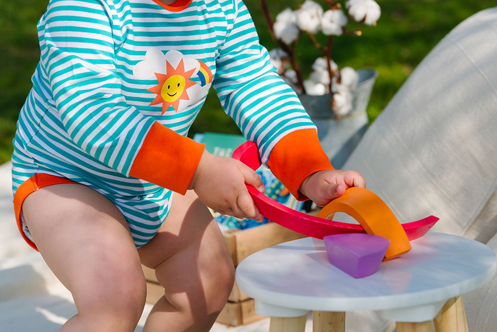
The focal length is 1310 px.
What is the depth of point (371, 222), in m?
1.40
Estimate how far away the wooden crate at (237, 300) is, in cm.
186.0
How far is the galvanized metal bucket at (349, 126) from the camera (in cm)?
233.4
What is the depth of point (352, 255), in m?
1.35
